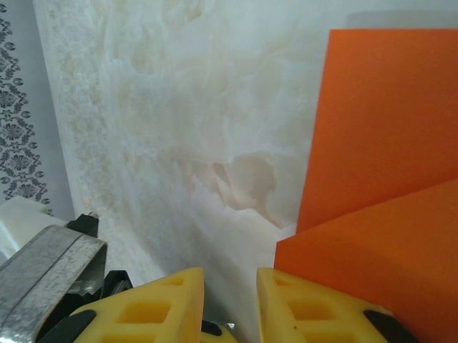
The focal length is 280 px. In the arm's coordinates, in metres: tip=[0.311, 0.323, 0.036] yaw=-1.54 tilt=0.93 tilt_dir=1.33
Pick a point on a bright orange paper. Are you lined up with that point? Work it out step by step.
Bright orange paper: at (388, 254)
Spot straight below the gripper: (283, 255)
Offset right in the image ≈ 0.042 m
Offset up in the image ≈ 0.024 m
Image right, in the arm's axes = (cos(yaw), sin(yaw)) = (cos(-1.54), sin(-1.54)) = (0.031, -1.000)
Image up, in the arm's axes = (-sin(yaw), cos(yaw)) = (1.000, 0.031)
Move = offset right * image right + offset up * image up = 0.042 * (0.031, -1.000) + 0.024 * (1.000, 0.031) = (0.025, -0.041) m
Goal = tip + move = (0.311, 0.323) + (0.025, -0.041) = (0.336, 0.282) m
Length of the move = sqrt(0.025^2 + (-0.041)^2) = 0.048 m
Lined up (within 0.02 m)? 0.048 >= 0.02, so no
